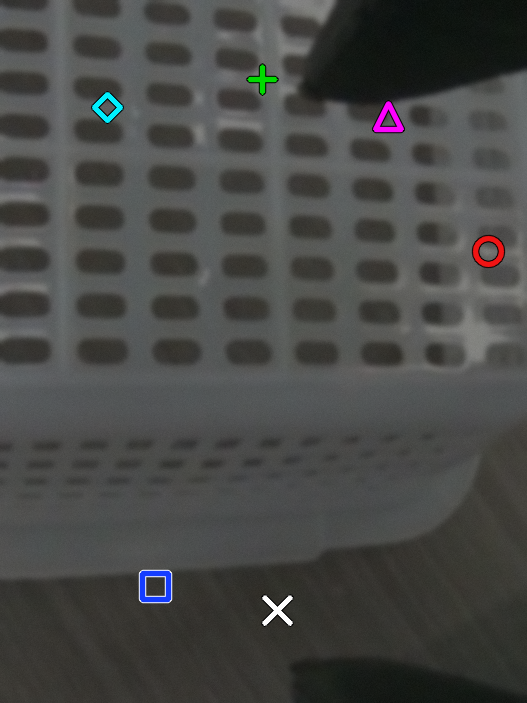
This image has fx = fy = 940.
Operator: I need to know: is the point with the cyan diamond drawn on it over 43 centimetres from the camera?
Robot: No
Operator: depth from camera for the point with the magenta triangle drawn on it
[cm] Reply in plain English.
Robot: As far as I can tell, the point with the magenta triangle drawn on it is 23.5 centimetres from the camera.
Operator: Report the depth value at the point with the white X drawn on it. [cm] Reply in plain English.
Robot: The estimated depth of the point with the white X drawn on it from the camera is 32.7 centimetres.
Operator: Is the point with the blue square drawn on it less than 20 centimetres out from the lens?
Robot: No
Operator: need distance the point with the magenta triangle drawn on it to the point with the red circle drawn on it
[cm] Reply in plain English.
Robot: The direct distance between the point with the magenta triangle drawn on it and the point with the red circle drawn on it works out to 4.1 centimetres.
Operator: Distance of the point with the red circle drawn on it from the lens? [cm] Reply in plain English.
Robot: The camera sees the point with the red circle drawn on it at a depth of 23.4 centimetres.
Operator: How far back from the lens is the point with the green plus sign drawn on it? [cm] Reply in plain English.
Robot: Looking through the camera, the point with the green plus sign drawn on it is about 22.9 centimetres away.
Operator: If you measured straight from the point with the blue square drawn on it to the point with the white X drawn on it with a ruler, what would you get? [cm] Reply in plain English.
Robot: The point with the blue square drawn on it and the point with the white X drawn on it sit about 4.4 centimetres from each other.
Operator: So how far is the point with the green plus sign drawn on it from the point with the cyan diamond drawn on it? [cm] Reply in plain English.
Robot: The Euclidean distance from the point with the green plus sign drawn on it to the point with the cyan diamond drawn on it measures 4.0 centimetres.
